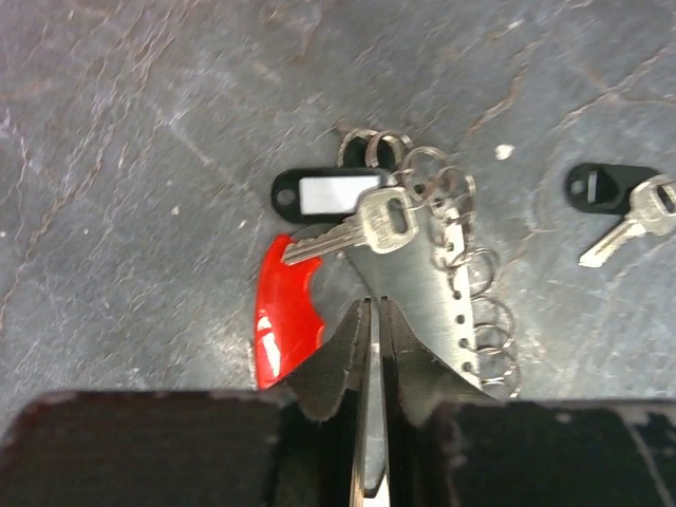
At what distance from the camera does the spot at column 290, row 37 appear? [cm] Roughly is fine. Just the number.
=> 19
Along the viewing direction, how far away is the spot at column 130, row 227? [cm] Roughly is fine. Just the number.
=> 18
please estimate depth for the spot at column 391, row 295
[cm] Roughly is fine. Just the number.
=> 19
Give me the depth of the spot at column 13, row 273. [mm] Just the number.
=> 183
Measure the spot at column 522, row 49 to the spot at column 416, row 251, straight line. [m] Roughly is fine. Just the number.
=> 0.10
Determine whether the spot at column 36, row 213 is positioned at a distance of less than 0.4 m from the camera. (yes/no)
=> Yes.
